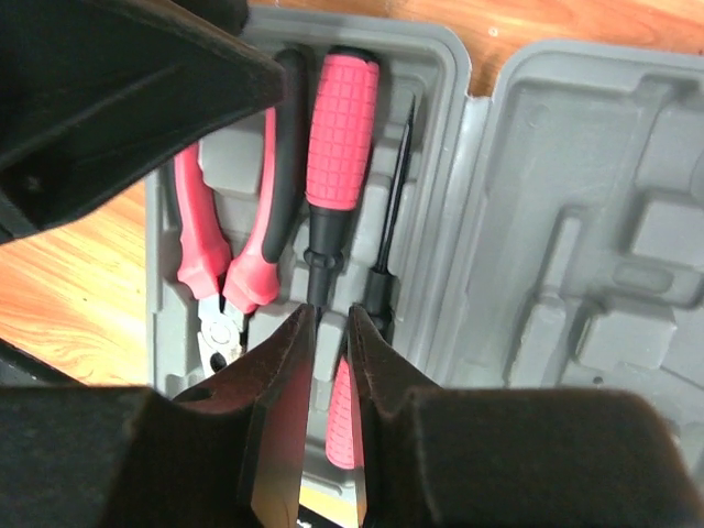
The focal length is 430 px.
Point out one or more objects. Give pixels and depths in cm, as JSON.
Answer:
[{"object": "pink-and-black screwdriver", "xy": [342, 122], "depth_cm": 15.1}, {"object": "slim black screwdriver", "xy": [391, 220], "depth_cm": 16.4}]

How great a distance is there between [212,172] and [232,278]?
4.5cm

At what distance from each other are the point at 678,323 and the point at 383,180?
4.74 inches

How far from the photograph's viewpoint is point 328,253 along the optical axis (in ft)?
0.561

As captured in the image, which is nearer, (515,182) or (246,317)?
(515,182)

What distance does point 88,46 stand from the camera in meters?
0.090

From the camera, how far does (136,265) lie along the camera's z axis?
225 mm

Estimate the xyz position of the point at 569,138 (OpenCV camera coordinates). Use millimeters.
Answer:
(79, -44, 151)

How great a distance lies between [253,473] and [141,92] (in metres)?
0.092

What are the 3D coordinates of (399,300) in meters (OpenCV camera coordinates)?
(0.020, 0.016, 0.168)

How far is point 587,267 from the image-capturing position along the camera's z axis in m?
0.160

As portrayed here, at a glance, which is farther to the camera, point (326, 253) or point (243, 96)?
point (326, 253)

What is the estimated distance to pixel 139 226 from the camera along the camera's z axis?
0.217 metres

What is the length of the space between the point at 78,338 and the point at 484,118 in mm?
252

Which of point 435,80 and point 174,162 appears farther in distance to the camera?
point 174,162

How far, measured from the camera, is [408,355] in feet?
0.567

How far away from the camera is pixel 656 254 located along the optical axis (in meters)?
0.147

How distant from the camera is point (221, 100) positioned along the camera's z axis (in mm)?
121
